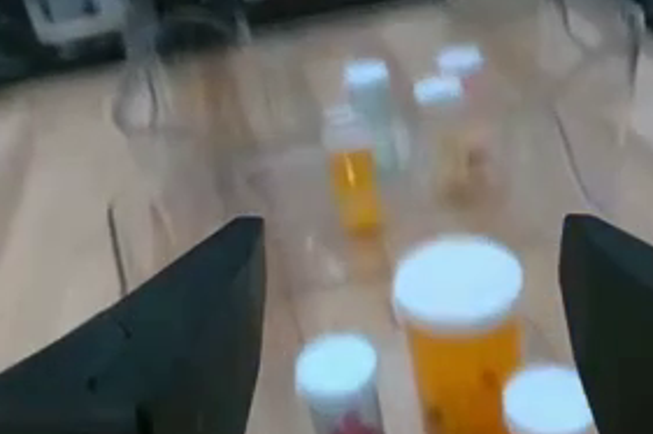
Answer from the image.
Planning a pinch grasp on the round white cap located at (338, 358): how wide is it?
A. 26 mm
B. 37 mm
A
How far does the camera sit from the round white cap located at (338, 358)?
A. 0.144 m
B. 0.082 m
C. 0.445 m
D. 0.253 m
D
